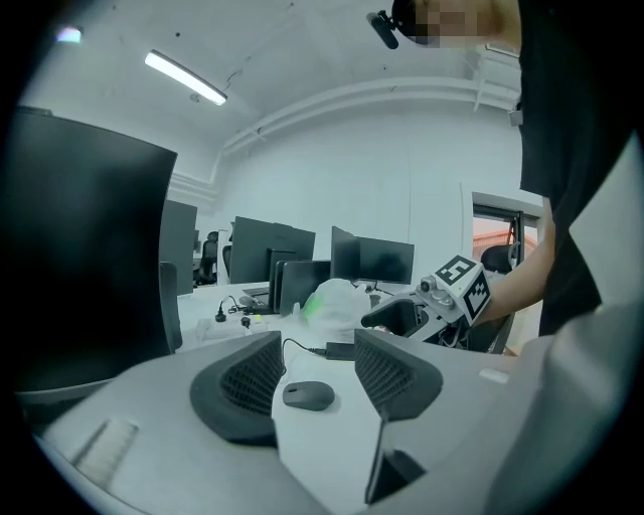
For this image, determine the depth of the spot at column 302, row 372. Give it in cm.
33.8 centimeters

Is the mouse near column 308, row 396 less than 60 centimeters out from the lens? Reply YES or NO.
YES

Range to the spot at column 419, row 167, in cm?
124.8 centimeters

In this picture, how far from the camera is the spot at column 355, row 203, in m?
1.552 meters

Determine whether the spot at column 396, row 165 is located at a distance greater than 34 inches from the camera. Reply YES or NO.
YES

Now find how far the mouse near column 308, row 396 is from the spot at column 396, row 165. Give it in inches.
73.1 inches

